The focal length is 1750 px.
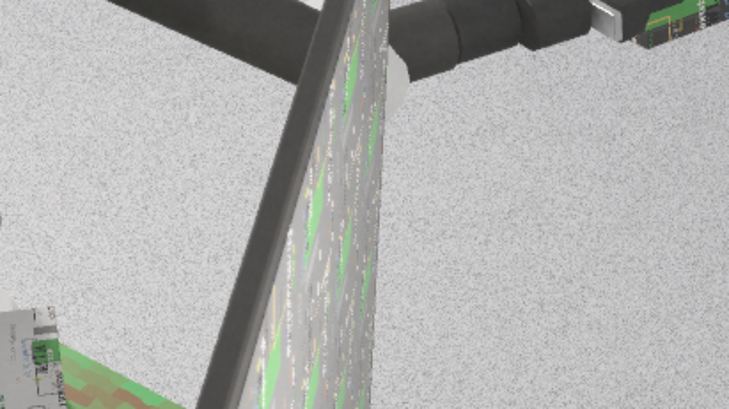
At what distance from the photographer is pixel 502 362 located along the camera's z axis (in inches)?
93.60

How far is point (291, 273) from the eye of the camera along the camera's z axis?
0.51 metres

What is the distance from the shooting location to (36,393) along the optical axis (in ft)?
3.23

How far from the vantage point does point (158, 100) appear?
2.86 metres

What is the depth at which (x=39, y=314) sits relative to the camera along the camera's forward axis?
103.8 cm
